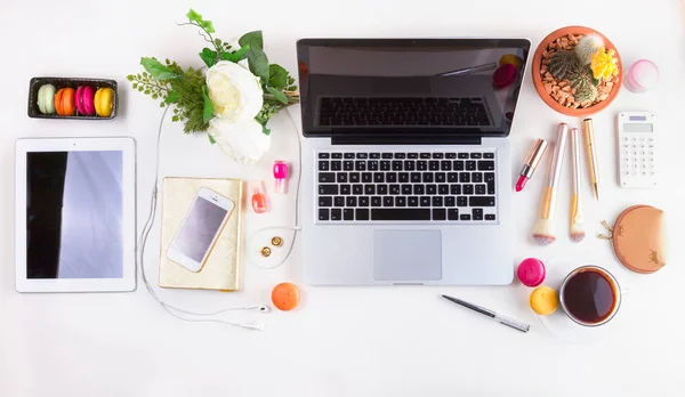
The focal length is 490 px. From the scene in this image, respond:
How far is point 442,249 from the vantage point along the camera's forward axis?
0.92 metres

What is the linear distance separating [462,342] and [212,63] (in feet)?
2.25

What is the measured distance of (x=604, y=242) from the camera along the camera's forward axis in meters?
0.94

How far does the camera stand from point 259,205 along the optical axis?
3.09 feet

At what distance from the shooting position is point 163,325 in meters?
0.95

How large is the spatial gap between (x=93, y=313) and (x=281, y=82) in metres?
0.58

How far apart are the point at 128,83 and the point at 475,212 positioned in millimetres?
720

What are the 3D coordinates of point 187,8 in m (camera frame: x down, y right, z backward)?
(-0.38, -0.31, -0.98)

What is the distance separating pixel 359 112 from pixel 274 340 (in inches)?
18.0

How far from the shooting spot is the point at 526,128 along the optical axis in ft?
3.13

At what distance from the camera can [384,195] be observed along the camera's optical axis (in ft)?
3.03

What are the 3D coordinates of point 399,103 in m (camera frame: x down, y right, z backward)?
(-0.16, 0.10, -0.85)

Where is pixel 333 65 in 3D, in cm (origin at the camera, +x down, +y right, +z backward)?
(-21, -1, -78)

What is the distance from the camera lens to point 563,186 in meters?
0.95

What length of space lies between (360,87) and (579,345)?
63 centimetres

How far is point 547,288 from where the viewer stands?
0.91 metres

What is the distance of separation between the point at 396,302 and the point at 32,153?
0.77 m

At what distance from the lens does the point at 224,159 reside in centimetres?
97
